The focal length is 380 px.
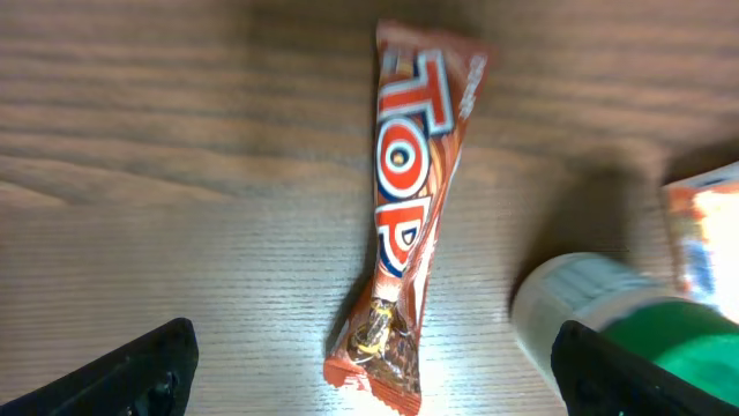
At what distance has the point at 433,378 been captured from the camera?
0.20 m

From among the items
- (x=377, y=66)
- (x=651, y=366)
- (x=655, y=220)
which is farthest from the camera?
(x=655, y=220)

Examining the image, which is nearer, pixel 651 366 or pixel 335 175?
pixel 651 366

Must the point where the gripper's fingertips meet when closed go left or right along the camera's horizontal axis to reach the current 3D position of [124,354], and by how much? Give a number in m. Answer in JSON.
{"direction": "left", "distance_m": 0.048}

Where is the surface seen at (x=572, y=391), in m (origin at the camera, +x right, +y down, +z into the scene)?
(0.047, 0.043, 0.088)

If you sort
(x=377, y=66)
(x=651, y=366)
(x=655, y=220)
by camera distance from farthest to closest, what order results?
(x=655, y=220) > (x=377, y=66) > (x=651, y=366)

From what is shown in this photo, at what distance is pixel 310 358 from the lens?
7.80 inches

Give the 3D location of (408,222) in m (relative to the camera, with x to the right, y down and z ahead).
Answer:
(0.015, 0.006, 0.157)

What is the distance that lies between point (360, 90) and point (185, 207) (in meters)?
0.10

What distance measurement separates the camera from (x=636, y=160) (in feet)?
0.62

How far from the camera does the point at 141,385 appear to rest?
0.251ft

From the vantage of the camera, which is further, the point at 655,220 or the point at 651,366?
the point at 655,220

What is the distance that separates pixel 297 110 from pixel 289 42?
1.18 inches

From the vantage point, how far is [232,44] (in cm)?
16.6

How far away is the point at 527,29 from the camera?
0.567ft

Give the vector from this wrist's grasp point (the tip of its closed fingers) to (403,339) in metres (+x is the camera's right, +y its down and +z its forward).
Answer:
(0.015, 0.026, 0.078)

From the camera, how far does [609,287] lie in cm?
15.1

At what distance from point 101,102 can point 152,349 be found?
0.455ft

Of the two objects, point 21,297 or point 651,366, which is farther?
point 21,297

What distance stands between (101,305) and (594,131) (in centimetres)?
26.0

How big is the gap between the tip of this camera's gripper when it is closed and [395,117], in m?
0.09

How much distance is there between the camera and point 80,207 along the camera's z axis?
175 mm

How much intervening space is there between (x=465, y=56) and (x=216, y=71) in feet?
0.36

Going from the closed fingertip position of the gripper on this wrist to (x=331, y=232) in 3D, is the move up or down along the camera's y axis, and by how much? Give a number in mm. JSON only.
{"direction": "up", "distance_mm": 22}

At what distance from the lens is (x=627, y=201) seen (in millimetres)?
193

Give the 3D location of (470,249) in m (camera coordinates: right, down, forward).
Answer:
(0.050, 0.021, 0.192)

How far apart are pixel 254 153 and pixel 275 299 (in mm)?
74
